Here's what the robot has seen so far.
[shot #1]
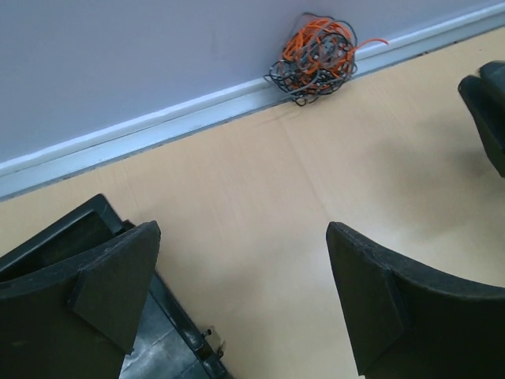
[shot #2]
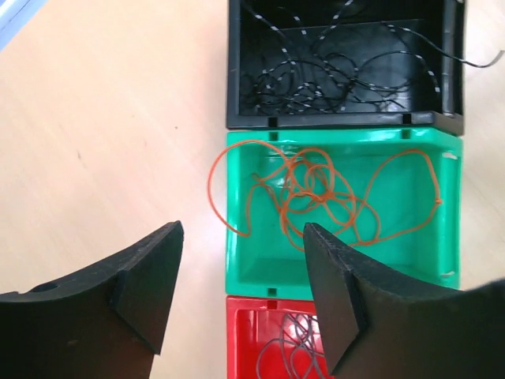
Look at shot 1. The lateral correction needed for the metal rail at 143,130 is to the left.
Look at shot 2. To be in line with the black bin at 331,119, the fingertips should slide 6.0 cm right.
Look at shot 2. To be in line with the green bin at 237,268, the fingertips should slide 0.7 cm left.
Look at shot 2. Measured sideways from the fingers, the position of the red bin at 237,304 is 0.7 cm left.
